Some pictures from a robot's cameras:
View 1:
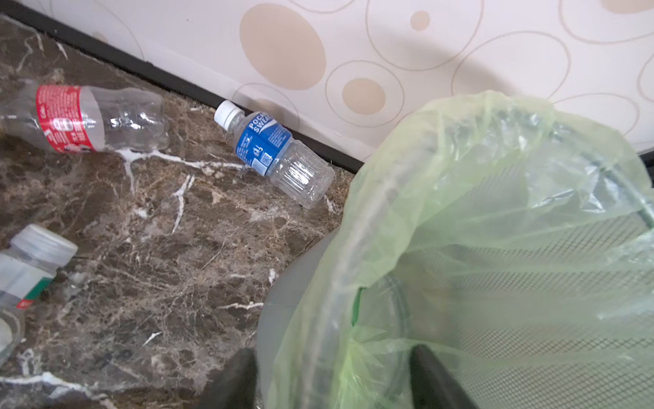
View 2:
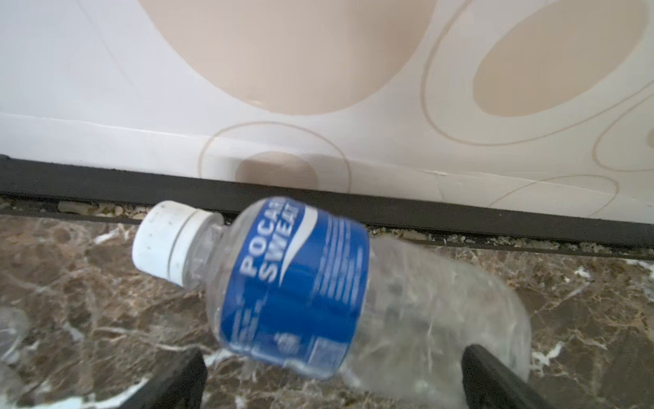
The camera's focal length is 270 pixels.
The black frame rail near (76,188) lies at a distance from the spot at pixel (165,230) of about 10.3 centimetres.
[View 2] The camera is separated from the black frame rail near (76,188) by 16.2 centimetres.
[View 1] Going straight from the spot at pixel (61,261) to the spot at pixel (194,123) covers 19.7 centimetres.
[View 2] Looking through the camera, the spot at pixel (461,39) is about 10.3 centimetres away.
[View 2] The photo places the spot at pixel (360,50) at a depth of 10.9 centimetres.
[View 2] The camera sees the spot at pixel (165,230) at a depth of 10.6 centimetres.
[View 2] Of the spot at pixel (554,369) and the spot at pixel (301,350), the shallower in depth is the spot at pixel (301,350).
